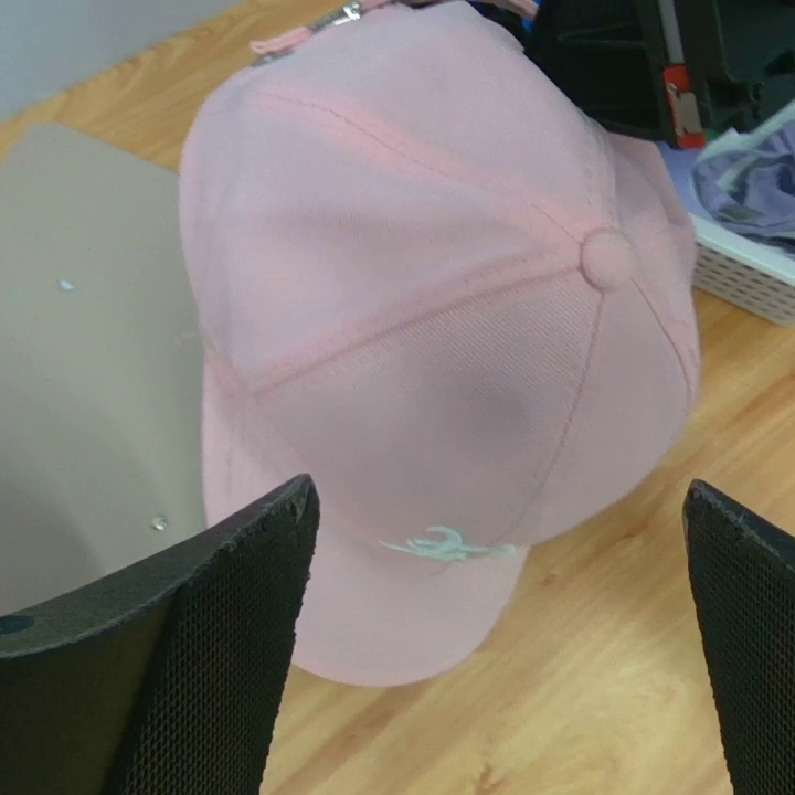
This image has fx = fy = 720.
[request] For alignment with the pale pink baseball cap @ [442, 239], what lateral step should the arm take?
[reply] I need to move sideways to line up with the pale pink baseball cap @ [442, 239], and the move is 0.6 in left.
[request] would 5 in of forward travel leave the gripper short of the pale pink baseball cap @ [442, 239]
[reply] No
